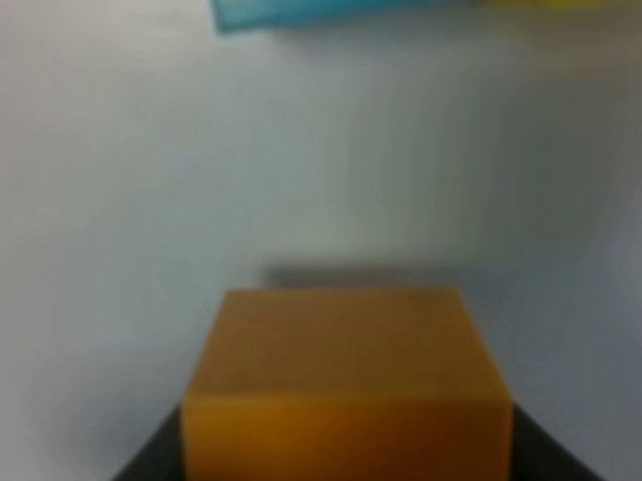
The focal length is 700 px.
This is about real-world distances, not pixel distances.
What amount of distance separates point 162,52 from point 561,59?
73 mm

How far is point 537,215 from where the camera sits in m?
0.143

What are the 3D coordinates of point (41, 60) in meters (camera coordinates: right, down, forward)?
(-0.051, -0.033, 0.130)

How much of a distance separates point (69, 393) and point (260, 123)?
0.073 meters

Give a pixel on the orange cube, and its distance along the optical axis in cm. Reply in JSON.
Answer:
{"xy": [346, 399], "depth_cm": 9.9}

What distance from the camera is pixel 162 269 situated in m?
0.145

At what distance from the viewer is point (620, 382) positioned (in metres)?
0.155

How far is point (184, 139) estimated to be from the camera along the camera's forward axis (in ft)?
0.445

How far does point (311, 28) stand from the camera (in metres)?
0.131

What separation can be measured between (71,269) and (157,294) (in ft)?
0.059

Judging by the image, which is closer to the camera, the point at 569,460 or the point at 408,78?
the point at 569,460

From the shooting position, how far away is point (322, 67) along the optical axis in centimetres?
13.2

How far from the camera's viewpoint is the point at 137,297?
146mm

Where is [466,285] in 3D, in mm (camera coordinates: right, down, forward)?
(30, 9, 148)

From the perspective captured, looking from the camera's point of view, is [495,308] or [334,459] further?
[495,308]

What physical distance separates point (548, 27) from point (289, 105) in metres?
0.049

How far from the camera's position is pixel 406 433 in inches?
3.94
